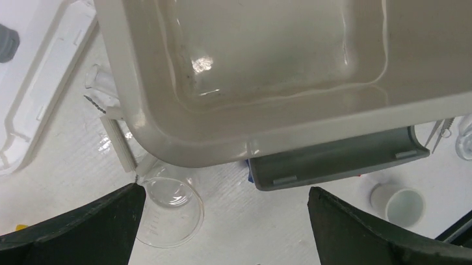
gripper lateral delta to the white lid located at column 11, row 90 = 18.4cm left.
L/R of the small white cup located at column 397, row 201 w.r.t. gripper = Right.
TCP to the white lid located at column 11, row 90 along tool axis = 11.0cm.
